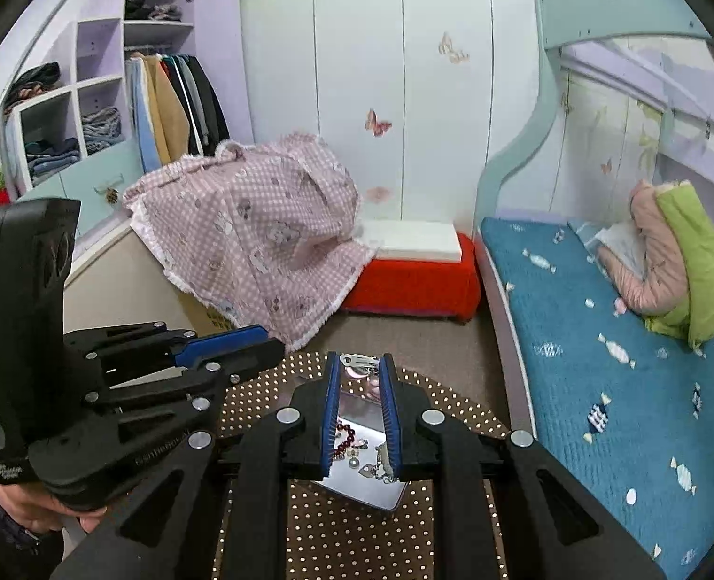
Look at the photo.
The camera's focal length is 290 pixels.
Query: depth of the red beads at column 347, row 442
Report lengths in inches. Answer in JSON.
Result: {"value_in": 11.0}
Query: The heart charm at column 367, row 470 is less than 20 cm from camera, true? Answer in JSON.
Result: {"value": false}
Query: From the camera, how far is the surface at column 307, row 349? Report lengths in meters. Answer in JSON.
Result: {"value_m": 1.304}
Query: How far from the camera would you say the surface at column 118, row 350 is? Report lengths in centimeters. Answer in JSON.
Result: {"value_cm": 10.6}
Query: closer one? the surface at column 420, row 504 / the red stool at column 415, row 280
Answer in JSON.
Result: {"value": "surface at column 420, row 504"}
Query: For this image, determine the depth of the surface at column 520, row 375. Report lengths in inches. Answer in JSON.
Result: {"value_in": 26.8}
